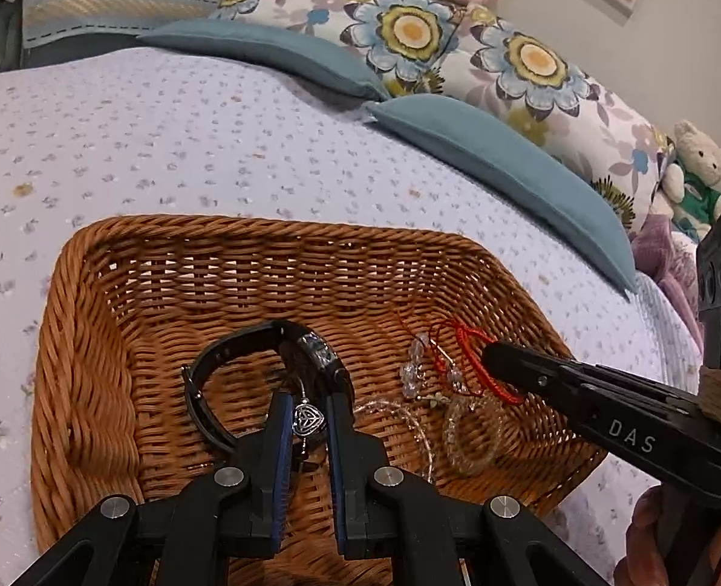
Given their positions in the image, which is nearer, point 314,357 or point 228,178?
point 314,357

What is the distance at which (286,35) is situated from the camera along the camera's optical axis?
0.674 m

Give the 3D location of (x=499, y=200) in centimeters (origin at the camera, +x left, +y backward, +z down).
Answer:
(-25.8, -64.1, -16.9)

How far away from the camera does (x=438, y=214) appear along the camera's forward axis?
0.501m

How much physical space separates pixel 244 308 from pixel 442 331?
0.147 meters

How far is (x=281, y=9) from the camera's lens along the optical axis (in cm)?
78.9

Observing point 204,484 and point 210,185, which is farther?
point 210,185

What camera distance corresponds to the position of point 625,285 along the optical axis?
60.1 cm

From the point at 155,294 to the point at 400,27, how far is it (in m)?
0.930

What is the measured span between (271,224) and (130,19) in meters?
0.991

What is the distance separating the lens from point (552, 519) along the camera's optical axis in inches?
7.46

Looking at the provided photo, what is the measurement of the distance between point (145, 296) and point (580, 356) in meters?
0.447

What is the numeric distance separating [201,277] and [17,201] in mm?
202

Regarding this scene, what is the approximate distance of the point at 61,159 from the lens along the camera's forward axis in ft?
0.861

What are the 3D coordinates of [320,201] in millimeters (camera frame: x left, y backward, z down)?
(40, -381, -96)

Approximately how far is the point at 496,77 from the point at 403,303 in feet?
2.518

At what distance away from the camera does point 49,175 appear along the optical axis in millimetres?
239

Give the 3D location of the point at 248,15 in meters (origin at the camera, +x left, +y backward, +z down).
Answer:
(0.284, -0.806, -0.790)

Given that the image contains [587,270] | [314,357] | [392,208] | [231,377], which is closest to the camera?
[314,357]

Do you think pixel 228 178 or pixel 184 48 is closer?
pixel 228 178

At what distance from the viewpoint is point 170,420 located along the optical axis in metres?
0.147

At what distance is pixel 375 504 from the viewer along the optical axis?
71 millimetres

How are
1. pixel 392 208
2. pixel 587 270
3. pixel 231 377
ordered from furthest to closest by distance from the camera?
pixel 587 270 → pixel 392 208 → pixel 231 377
